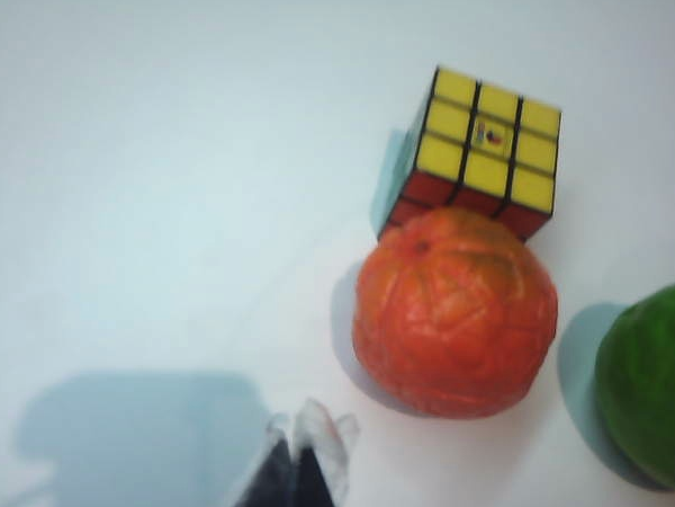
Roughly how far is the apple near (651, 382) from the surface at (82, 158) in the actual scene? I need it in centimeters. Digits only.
24.7
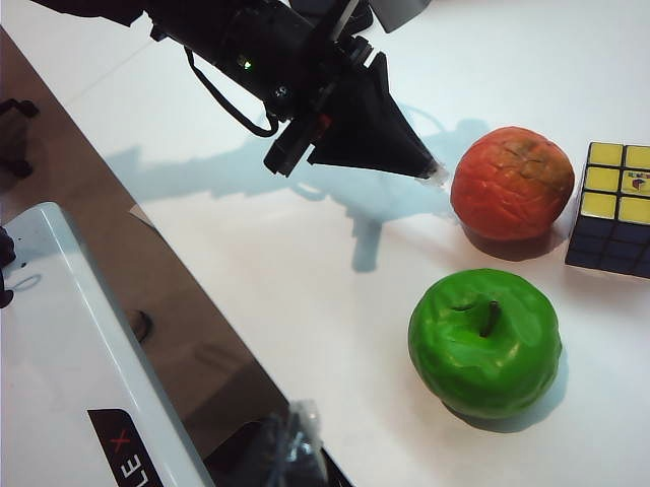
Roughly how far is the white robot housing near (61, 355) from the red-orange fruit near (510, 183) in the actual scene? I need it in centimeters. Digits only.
38.1
